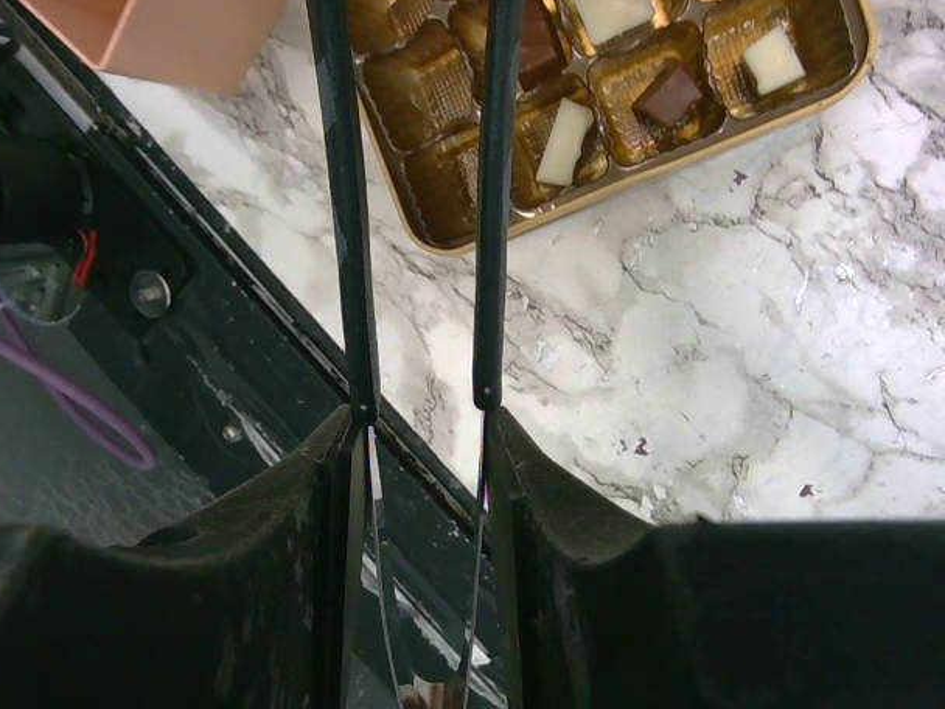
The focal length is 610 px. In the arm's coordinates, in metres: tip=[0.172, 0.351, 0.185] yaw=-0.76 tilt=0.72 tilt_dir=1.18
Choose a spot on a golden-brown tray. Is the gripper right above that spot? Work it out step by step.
Golden-brown tray: at (439, 36)
Going straight down, the gripper lands at: (547, 311)
Gap right in the image ~ -0.041 m
Gap up in the image ~ 0.125 m
Image right, in the arm's axes = (cos(yaw), sin(yaw)) = (cos(-0.76), sin(-0.76)) = (0.725, -0.689)
Image up, in the arm's axes = (-sin(yaw), cos(yaw)) = (0.689, 0.725)
Move = gap right * image right + gap up * image up = -0.041 * (0.725, -0.689) + 0.125 * (0.689, 0.725) = (0.056, 0.119) m
New position = tip + move = (0.172, 0.351) + (0.056, 0.119) = (0.228, 0.470) m
Distance to move = sqrt(0.056**2 + 0.119**2) = 0.132 m
Lined up (within 0.02 m)? 0.132 >= 0.02, so no
